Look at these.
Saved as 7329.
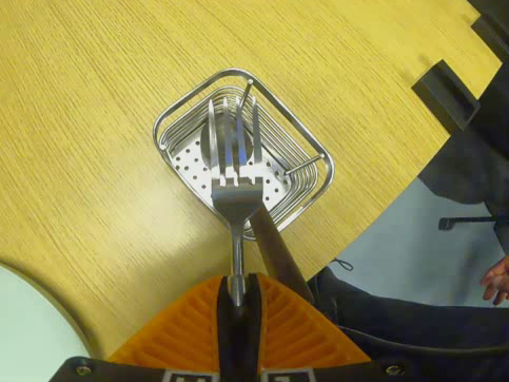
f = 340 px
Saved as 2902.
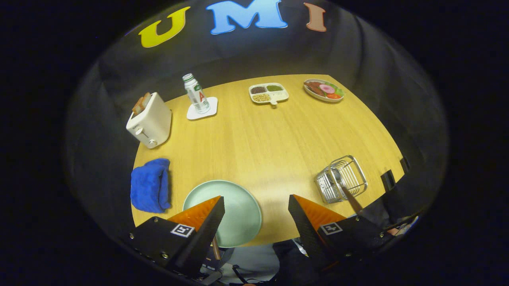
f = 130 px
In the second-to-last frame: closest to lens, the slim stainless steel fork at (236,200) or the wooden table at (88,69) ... The slim stainless steel fork.
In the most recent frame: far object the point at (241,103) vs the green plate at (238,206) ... The point at (241,103).
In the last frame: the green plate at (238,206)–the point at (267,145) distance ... 21.2 cm.
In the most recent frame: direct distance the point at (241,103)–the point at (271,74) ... 32.6 cm.
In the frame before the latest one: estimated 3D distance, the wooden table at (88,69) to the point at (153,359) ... 29.7 cm.
